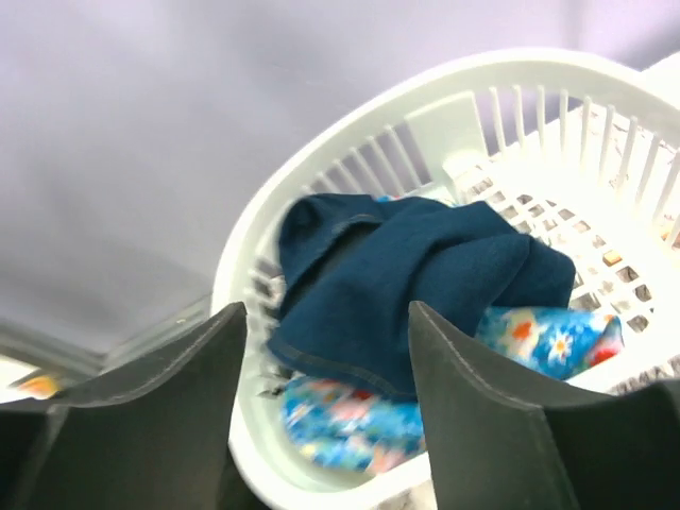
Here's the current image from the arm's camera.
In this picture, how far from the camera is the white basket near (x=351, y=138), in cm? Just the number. 44.2
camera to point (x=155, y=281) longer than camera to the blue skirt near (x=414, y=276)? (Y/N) Y.
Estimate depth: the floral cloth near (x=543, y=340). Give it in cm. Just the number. 28.2
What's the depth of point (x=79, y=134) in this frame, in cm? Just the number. 40.5
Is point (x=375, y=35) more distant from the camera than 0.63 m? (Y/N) N.
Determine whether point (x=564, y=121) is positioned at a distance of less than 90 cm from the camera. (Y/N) Y.
